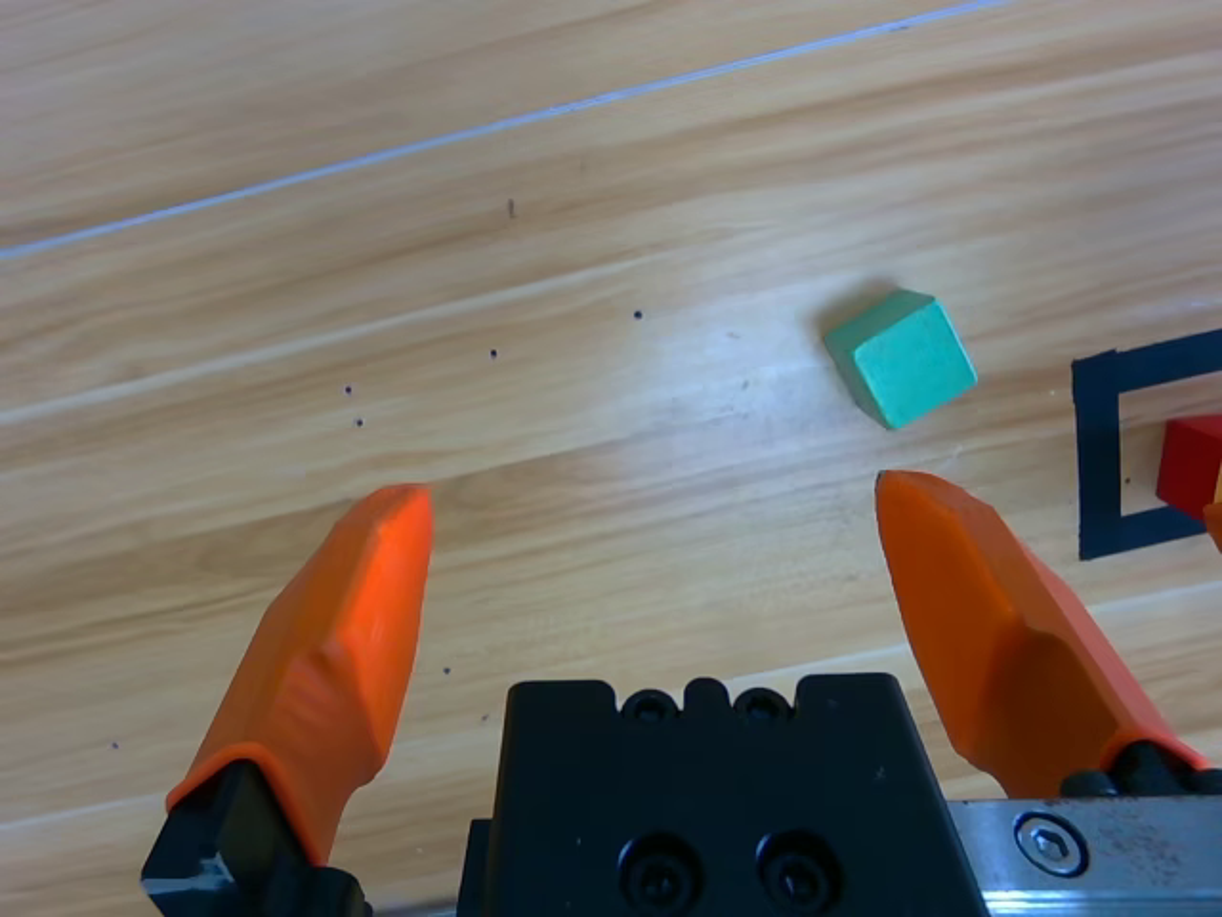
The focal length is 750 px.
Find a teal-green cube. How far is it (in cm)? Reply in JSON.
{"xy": [898, 358], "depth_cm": 30.0}
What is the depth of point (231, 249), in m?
0.328
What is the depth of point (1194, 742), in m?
0.405
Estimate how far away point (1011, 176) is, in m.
0.317
